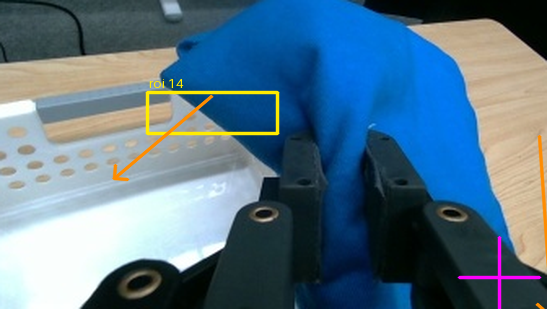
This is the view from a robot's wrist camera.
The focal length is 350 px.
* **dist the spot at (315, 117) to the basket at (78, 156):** 21.8 cm
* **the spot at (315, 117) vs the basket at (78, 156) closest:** The spot at (315, 117)
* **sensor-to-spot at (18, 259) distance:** 24.8 cm
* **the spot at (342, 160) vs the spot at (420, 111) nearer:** The spot at (342, 160)
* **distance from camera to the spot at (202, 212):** 29.2 cm
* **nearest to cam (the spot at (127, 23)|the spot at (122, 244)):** The spot at (122, 244)
